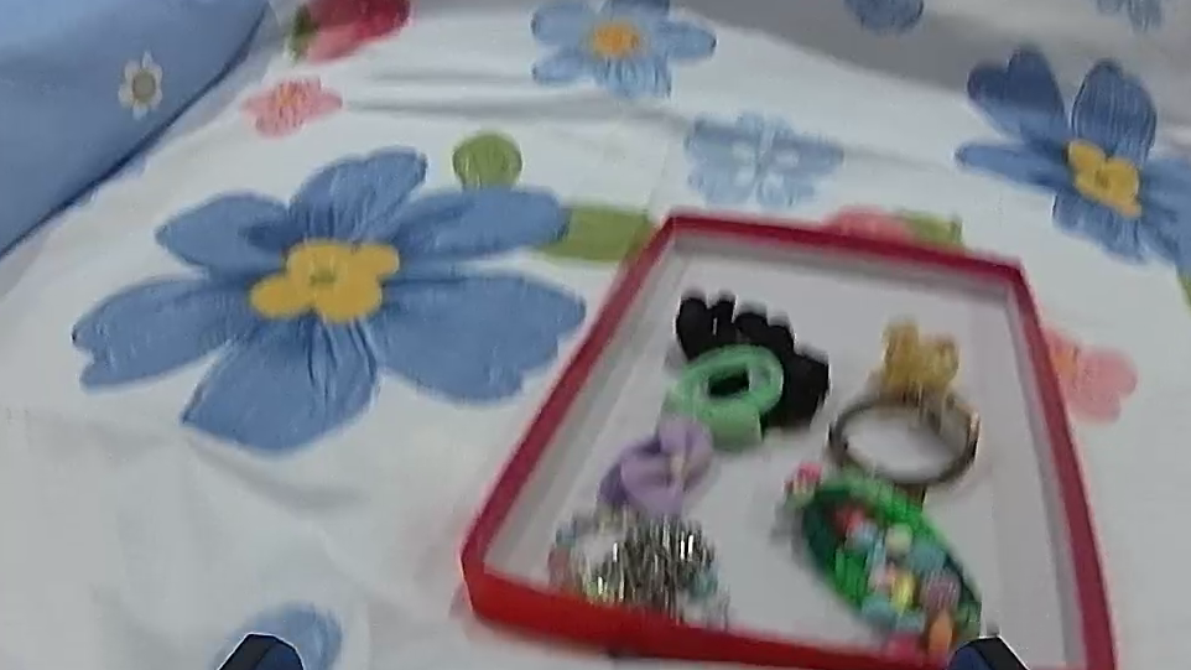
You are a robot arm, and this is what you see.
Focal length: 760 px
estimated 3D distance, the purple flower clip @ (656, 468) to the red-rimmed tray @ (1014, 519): 14.9 cm
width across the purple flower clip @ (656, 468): 3.1 cm
